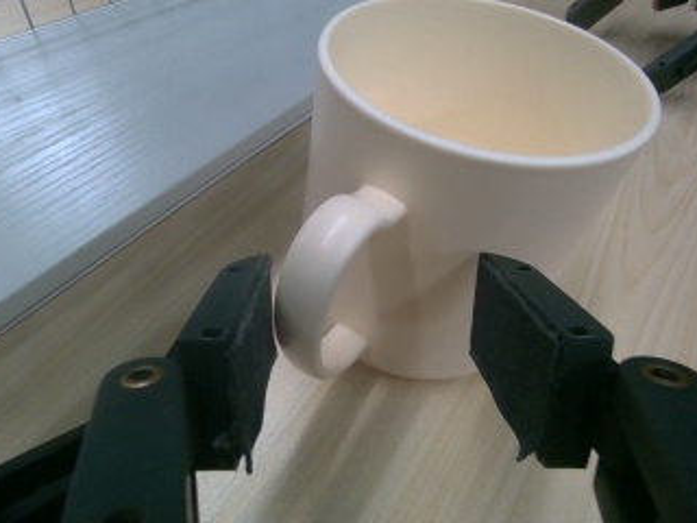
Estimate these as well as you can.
Is the point at [560, 208] in front of the point at [423, 467], as seen from the camera? (Y/N) Y
From this vantage point, how far off is the point at [205, 114] in inches? Tell me briefly. The point at [205, 114] is at a depth of 8.5 in.
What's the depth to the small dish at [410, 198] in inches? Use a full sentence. I'd need a view that shows the small dish, and this one doesn't.
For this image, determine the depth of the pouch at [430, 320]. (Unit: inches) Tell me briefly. I can't spot any pouch.
